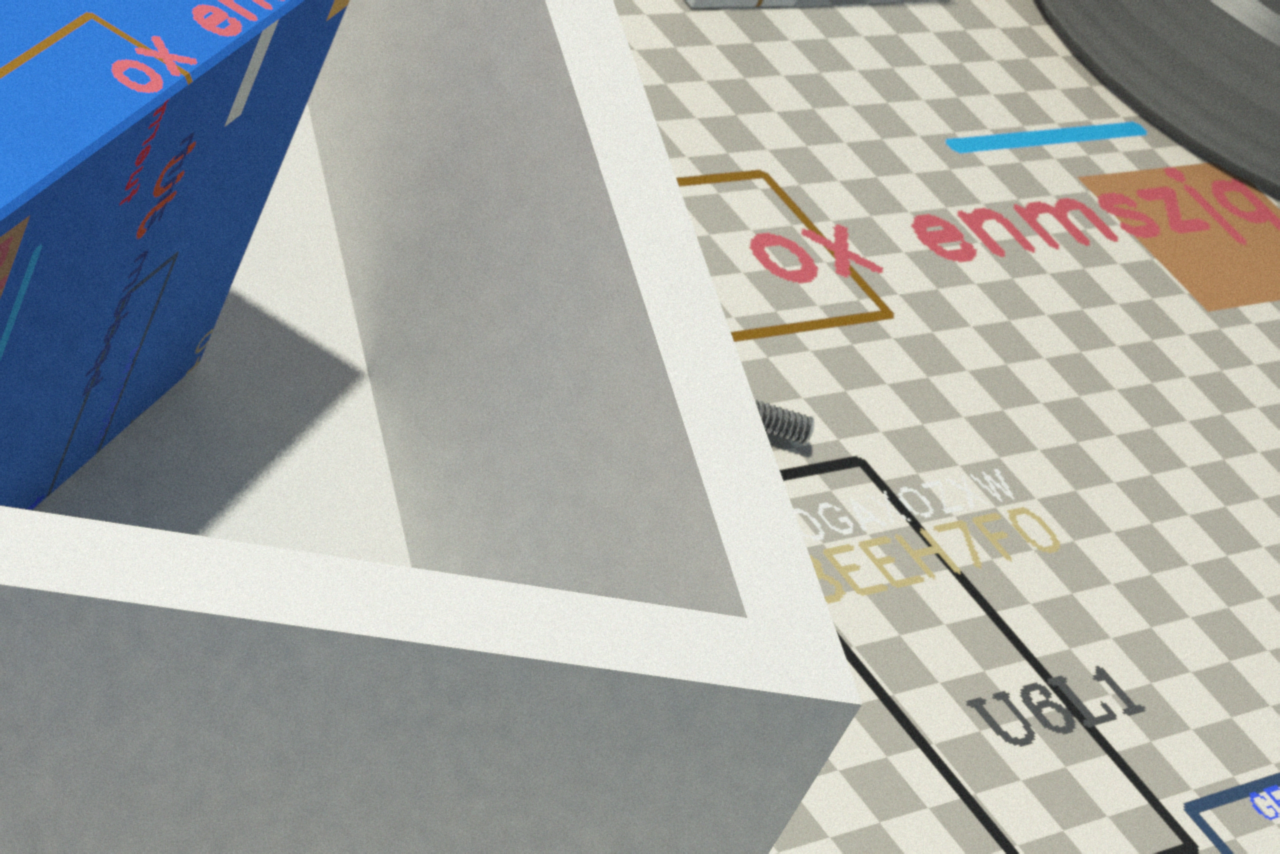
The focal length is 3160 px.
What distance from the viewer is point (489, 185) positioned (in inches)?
17.57

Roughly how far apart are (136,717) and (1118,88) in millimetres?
378

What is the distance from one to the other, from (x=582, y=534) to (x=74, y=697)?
0.092m

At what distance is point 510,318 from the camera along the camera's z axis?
1.414 ft

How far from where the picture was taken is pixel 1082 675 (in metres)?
0.501

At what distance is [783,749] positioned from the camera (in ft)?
1.152

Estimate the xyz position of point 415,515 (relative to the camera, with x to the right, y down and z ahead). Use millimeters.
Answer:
(-32, 13, 452)

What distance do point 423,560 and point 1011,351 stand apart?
0.157 meters

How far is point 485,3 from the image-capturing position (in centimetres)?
46.0

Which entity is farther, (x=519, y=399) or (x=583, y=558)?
(x=519, y=399)

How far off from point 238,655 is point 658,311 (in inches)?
3.51

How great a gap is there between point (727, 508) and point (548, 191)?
2.99 inches

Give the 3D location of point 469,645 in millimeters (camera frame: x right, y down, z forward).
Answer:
(-18, 23, 330)

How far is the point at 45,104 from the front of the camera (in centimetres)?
36.6

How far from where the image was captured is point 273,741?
1.091ft

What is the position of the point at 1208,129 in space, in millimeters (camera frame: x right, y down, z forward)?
(116, -61, 647)

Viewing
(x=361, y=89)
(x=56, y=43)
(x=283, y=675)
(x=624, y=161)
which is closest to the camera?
(x=283, y=675)

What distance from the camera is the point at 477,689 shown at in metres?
0.334

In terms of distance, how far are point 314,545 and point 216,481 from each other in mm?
17

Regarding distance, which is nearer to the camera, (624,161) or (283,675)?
(283,675)

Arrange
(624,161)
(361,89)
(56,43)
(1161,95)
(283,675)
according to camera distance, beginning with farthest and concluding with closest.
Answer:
(1161,95), (361,89), (624,161), (56,43), (283,675)

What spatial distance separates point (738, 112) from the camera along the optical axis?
1.940 feet
